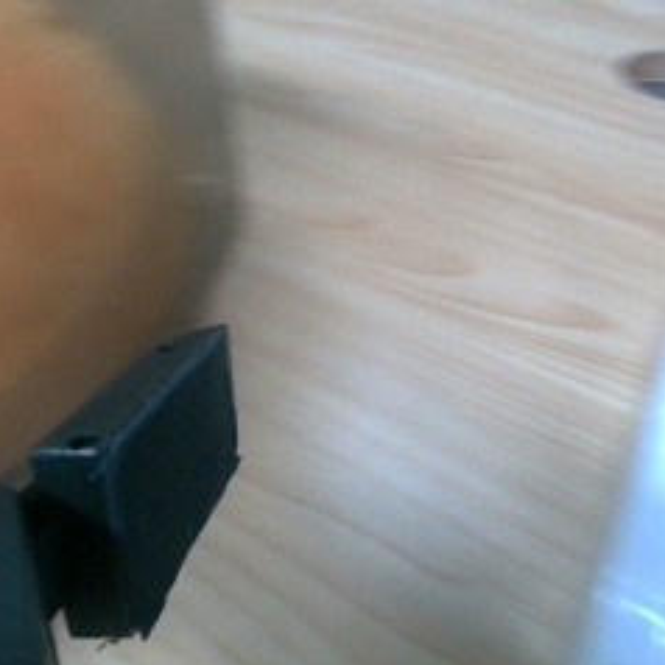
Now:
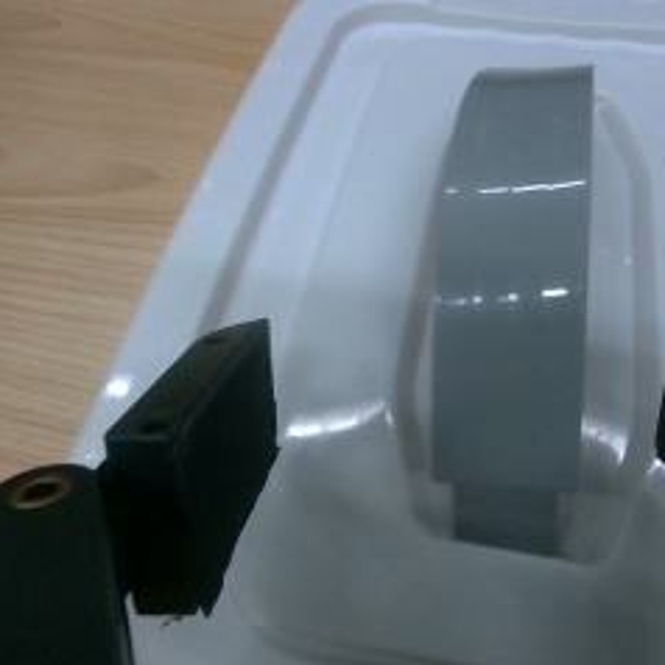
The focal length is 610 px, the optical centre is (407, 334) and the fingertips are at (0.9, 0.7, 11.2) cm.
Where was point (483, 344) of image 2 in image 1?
out of view
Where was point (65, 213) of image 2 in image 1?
[533, 338]
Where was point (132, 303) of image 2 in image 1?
[616, 446]
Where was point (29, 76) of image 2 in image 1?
[483, 201]
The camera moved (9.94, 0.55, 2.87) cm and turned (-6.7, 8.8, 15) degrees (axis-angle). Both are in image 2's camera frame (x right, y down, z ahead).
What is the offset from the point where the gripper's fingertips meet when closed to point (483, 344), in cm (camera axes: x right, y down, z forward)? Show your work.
Same point in image 1: out of view, so can't triangulate
Depth by eye ≈ 9.9 cm
Right of the camera = (x − centre x) × depth / focal length = (483 − 407) × 9.9 / 610 = 1.2 cm
Down from the camera = (y − centre y) × depth / focal length = (344 − 334) × 9.9 / 610 = 0.2 cm
Offset = (right, down, depth) − fingertips = (1.2, 0.2, 9.9) − (0.9, 0.7, 11.2) = (0.3, -0.5, -1.3) cm
Would closing now pinch that exact spot? yes
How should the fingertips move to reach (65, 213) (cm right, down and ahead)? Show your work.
Same point in image 1: (533, 338)
Lens distortion: small
Corrected for the turn = (533, 338) rotated by (6.7, -8.8, -15) degrees = (427, 247)
Shift in x = 427 − 65 = 362 px
Pixels from centre = 427 − 407 = 20 px
Depth = (focal length × move right − pixels from centre × move ahead) / shift = (610 × 9.94 − 20 × 2.87) / 362 = (6063.4 − 57.4) / 362 = 6006 / 362 = 16.6 cm
Right of the camera = (x − centre x) × depth / focal length = (65 − 407) × 16.6 / 610 = -9.3 cm
Down from the camera = (y − centre y) × depth / focal length = (213 − 334) × 16.6 / 610 = -3.3 cm
Offset = (right, down, depth) − fingertips = (-9.3, -3.3, 16.6) − (0.9, 0.7, 11.2) = (-10.2, -4.0, 5.4) cm
Would closing now pinch that exact spot? no
